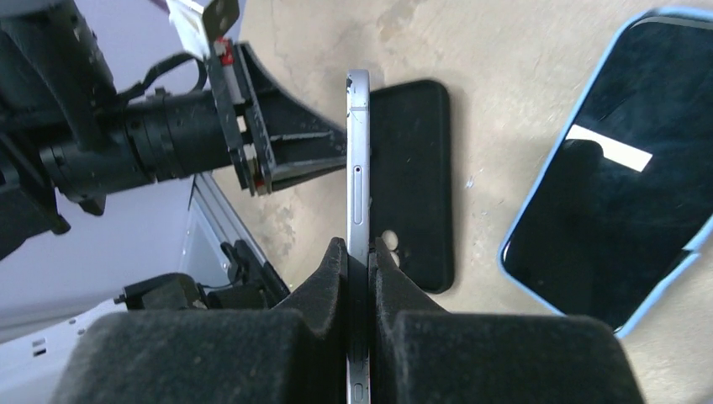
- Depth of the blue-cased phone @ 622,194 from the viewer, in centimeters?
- 17.4 cm
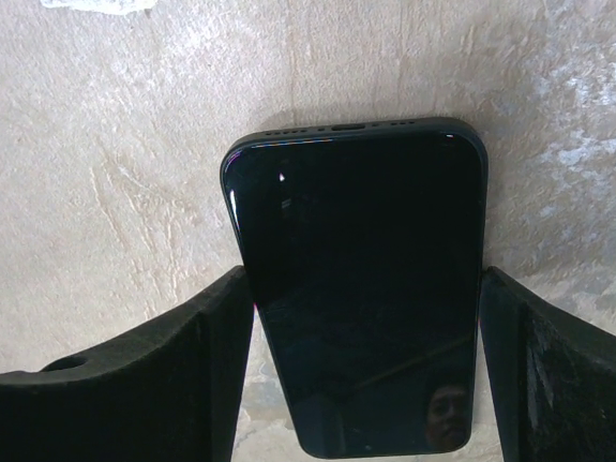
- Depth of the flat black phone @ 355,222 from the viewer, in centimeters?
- 13.0 cm
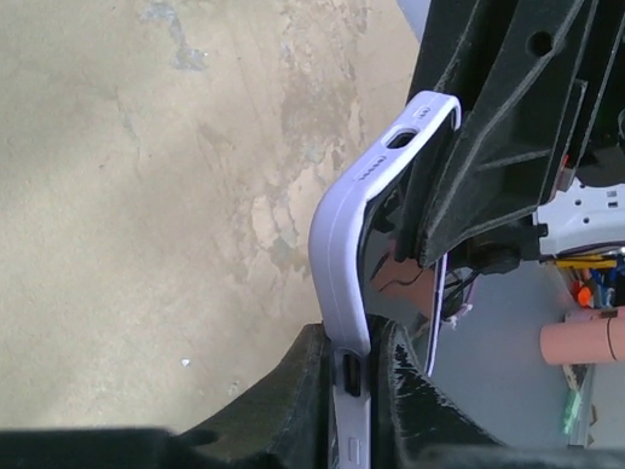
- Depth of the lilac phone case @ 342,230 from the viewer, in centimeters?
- 11.1 cm
